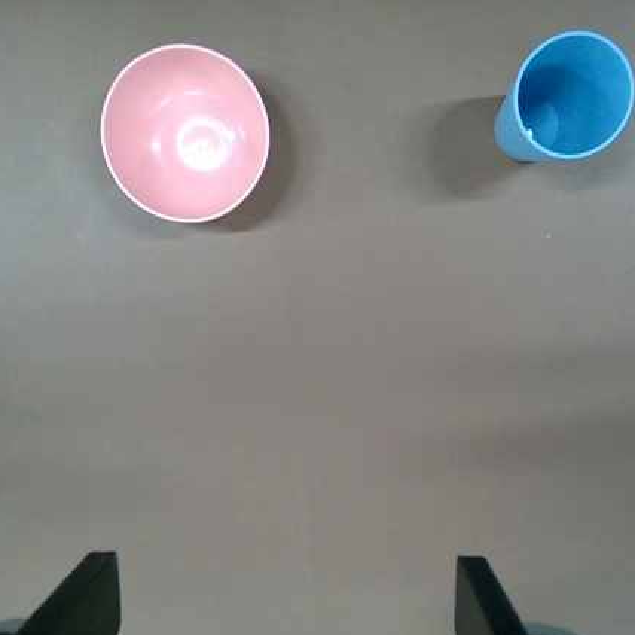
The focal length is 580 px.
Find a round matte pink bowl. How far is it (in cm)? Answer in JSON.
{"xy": [183, 130], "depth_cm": 49.3}
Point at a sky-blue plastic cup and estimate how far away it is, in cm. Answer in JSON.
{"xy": [570, 100], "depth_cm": 46.1}
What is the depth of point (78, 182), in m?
0.51
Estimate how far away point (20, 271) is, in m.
0.53
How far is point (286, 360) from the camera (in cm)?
53.6
